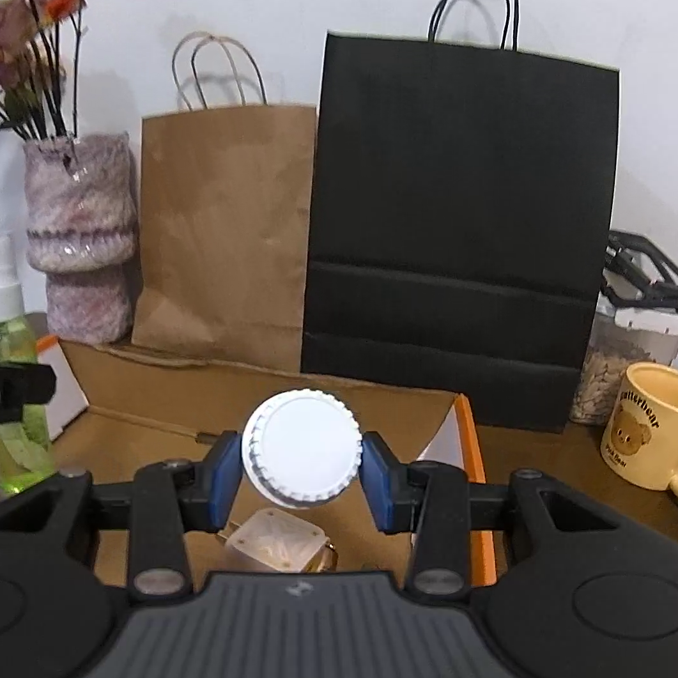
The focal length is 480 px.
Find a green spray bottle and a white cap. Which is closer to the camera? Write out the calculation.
Green spray bottle: at (20, 447), depth: about 19.3 cm
White cap: at (301, 438), depth: about 13.9 cm
Comparison: 13.9 < 19.3
Closer: white cap
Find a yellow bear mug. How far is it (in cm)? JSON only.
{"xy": [663, 415], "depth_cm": 28.6}
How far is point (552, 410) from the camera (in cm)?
38.8
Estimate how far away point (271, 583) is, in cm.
5.6
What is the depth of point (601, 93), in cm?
29.2
